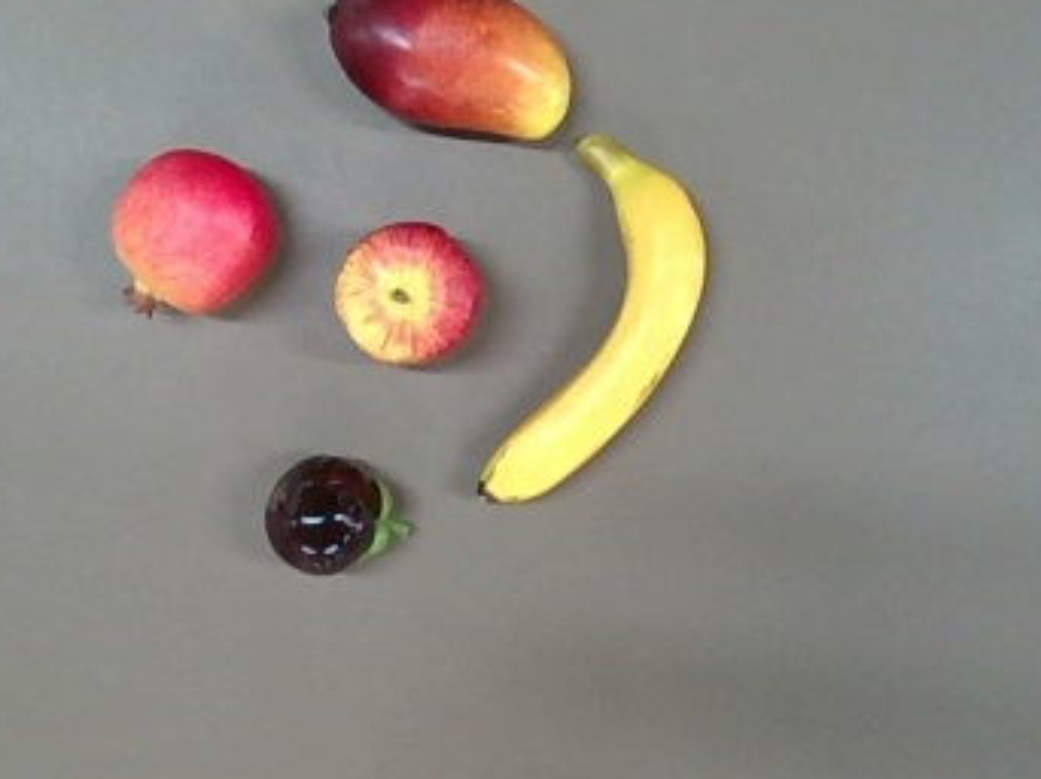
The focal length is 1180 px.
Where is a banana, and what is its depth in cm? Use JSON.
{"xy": [619, 330], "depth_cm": 58.6}
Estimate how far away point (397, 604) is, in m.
0.653
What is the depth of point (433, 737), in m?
0.664
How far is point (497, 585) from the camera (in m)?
0.647
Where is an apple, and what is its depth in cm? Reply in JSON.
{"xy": [409, 293], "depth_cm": 56.1}
